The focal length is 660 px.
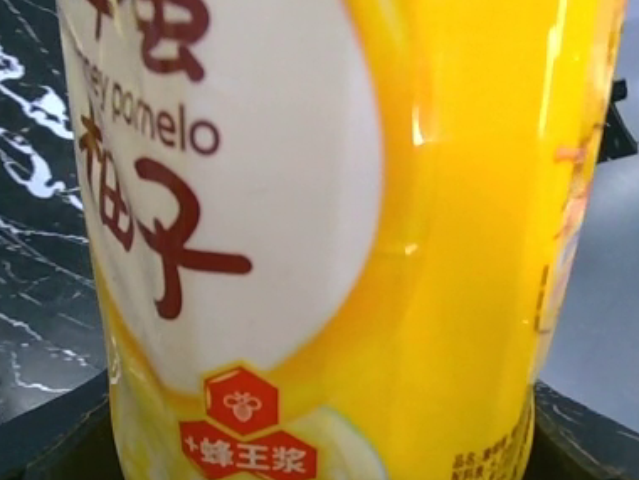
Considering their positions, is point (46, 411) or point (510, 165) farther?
point (46, 411)

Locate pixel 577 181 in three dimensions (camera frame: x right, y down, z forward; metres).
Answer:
(0.027, -0.006, 0.068)

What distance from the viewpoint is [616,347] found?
564mm

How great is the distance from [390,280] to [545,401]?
0.055 metres

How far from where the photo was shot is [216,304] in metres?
0.064

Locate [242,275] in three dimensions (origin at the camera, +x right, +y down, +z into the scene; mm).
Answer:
(-7, 3, 63)

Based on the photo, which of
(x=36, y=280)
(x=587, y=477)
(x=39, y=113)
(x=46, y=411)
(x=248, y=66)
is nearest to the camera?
(x=248, y=66)

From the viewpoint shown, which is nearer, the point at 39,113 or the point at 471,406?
the point at 471,406

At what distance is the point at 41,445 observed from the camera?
0.085 meters

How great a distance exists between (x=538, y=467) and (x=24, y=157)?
13.76 inches

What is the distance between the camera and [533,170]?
6.2 cm

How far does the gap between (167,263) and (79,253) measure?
326 mm

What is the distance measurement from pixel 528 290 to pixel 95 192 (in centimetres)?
4.7

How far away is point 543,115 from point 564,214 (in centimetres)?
1.2

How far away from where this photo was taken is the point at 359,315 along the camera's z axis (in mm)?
63

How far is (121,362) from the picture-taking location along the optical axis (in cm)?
7.7

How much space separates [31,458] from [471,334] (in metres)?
0.056

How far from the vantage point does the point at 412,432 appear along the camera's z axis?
0.226 feet

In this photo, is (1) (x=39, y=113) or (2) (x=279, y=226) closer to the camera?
(2) (x=279, y=226)

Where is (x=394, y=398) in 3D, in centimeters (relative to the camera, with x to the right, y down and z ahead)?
(0.8, 1.6, 6.7)

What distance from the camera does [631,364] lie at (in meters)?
0.566

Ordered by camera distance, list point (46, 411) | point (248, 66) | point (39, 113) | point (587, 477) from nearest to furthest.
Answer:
point (248, 66) → point (587, 477) → point (46, 411) → point (39, 113)

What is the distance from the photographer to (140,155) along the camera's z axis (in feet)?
0.204
